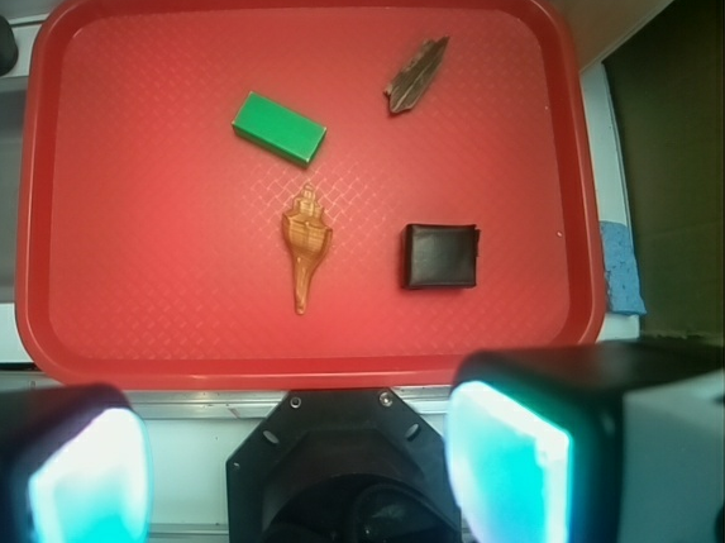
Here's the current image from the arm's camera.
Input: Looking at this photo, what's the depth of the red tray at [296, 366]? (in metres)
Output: Roughly 0.28 m.
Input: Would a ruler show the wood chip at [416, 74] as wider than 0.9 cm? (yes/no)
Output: yes
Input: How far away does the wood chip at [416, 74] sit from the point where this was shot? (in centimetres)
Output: It's roughly 30 cm from the lens.
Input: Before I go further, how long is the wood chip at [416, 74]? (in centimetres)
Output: around 7 cm
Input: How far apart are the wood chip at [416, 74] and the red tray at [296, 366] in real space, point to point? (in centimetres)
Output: That's roughly 23 cm.
